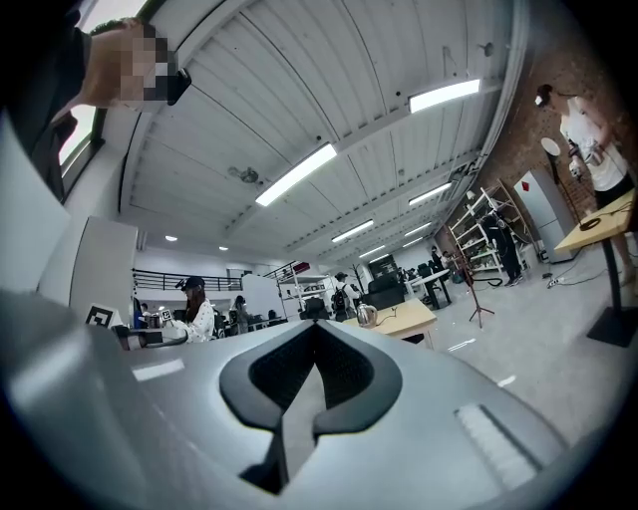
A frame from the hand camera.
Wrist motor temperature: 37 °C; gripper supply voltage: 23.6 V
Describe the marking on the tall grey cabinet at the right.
a red diamond shape
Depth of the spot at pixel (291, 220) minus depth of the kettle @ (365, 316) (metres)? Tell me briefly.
Looks like 1.50 m.
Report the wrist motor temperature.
The wrist motor temperature is 37 °C.
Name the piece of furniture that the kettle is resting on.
a light wooden table
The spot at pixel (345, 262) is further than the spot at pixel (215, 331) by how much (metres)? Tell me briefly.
About 3.42 m.
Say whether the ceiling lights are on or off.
on
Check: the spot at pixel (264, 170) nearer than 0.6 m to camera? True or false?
False.
